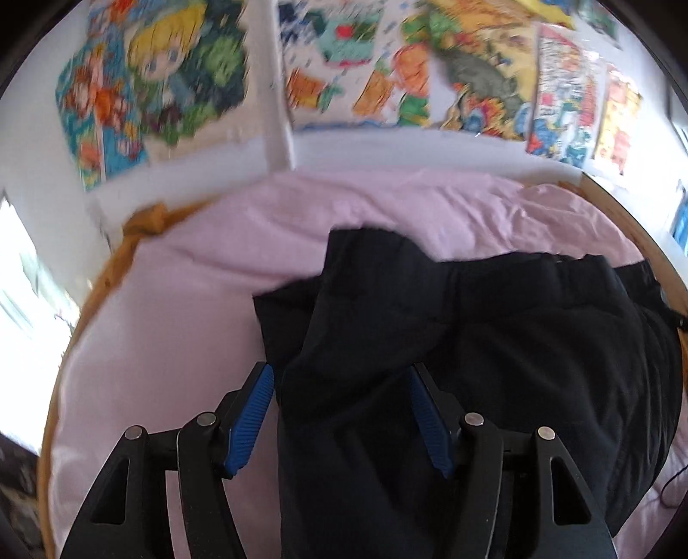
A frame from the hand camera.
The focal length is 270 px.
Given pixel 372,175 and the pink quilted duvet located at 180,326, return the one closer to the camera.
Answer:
the pink quilted duvet located at 180,326
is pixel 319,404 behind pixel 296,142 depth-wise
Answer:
no
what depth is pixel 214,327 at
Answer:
220 millimetres
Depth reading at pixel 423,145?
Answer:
452 millimetres
